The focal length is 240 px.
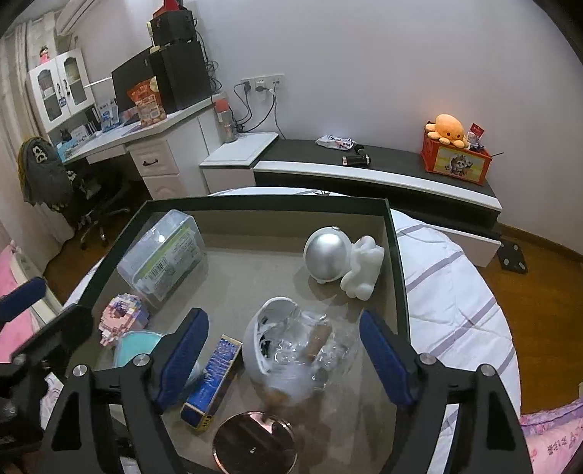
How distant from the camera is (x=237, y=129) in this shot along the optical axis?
4.294ft

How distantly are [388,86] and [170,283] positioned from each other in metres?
1.20

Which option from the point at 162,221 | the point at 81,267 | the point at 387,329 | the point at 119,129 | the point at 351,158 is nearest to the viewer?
the point at 387,329

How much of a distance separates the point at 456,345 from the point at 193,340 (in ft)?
0.66

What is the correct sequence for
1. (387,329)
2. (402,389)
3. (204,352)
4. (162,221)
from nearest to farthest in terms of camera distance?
(402,389) < (387,329) < (204,352) < (162,221)

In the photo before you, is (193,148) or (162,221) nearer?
(162,221)

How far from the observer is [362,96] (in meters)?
0.99

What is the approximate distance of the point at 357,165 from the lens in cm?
97.7

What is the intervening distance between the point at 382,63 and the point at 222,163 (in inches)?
36.50

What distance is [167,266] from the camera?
0.20 meters

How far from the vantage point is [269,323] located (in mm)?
141

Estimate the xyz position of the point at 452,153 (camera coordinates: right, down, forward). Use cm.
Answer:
(71.3, -37.8, 82.1)

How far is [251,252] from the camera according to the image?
0.25 m

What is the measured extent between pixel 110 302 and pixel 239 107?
4.301 feet

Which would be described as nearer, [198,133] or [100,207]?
[198,133]

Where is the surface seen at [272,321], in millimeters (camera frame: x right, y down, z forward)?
(-12, 53, 143)

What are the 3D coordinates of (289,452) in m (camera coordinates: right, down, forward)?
(0.000, 0.105, 0.080)

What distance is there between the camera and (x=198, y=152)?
1.10m

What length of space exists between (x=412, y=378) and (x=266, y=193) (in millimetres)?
304

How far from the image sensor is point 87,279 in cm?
24.5

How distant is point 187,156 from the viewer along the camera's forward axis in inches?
40.11

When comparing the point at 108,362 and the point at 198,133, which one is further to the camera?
the point at 198,133

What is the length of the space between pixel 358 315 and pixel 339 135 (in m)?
1.19
